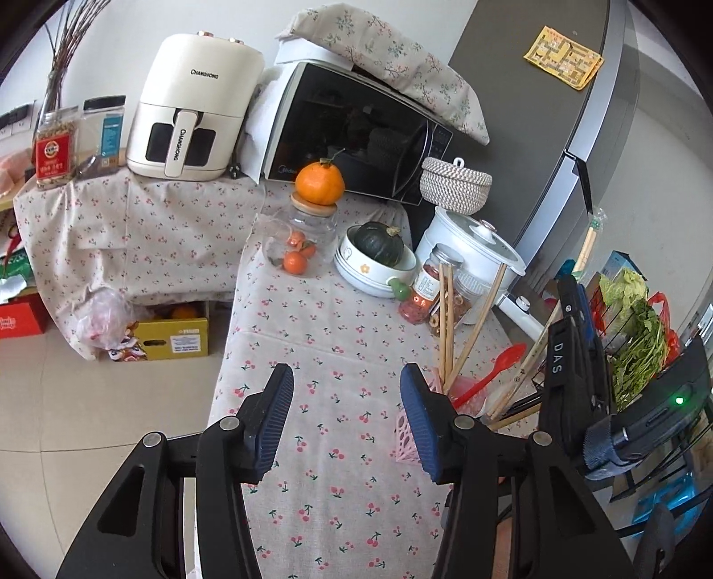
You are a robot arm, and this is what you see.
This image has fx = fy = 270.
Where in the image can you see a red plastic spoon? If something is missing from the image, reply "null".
498,364
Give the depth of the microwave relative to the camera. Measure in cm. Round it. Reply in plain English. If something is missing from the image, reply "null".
48 cm.
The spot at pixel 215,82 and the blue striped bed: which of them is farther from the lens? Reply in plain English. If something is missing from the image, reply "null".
null
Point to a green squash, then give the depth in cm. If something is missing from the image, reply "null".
377,253, 49 cm
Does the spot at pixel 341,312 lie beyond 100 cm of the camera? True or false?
False.
